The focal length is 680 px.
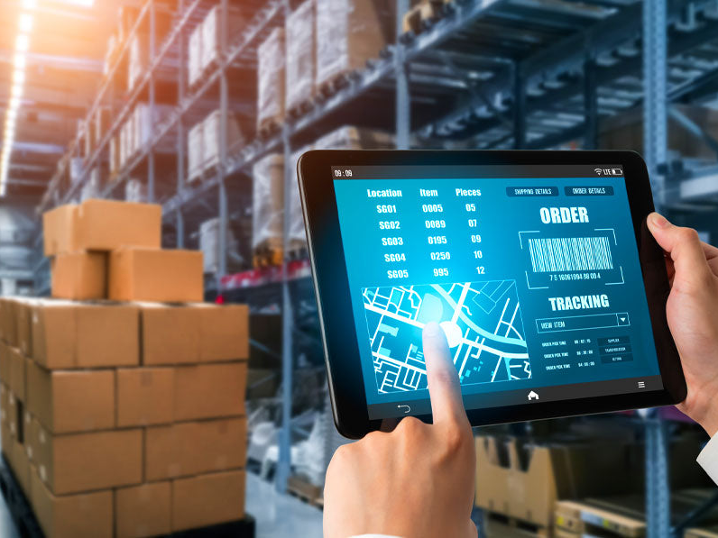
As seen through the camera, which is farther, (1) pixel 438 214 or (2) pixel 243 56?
(2) pixel 243 56

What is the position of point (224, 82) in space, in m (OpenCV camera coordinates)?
(-1.16, -1.61, 5.80)

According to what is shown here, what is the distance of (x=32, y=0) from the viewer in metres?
9.30

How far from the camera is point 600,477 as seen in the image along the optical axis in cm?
297

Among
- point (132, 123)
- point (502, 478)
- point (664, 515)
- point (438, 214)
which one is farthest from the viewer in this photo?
point (132, 123)

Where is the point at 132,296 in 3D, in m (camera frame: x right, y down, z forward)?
(-1.26, 0.15, 3.72)

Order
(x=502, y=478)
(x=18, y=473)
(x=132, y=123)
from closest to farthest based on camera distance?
(x=502, y=478) → (x=18, y=473) → (x=132, y=123)

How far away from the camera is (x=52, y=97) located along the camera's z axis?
45.3 ft

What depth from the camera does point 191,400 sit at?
3.47 metres

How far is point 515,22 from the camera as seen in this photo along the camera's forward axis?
10.6 feet

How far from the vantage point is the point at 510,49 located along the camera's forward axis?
11.8ft

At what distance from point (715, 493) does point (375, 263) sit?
2197mm

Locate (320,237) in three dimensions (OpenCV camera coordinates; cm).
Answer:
(-5, -4, 82)

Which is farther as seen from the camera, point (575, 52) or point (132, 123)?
point (132, 123)

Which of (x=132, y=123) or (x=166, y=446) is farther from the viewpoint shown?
(x=132, y=123)

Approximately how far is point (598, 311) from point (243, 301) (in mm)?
7392

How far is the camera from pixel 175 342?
3.42m

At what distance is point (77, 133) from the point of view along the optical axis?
16.0 metres

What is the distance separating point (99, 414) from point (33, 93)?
40.8 feet

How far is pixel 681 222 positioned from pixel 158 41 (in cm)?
696

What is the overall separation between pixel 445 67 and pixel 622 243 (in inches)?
118

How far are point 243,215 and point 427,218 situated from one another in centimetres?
708

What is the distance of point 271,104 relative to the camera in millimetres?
4898
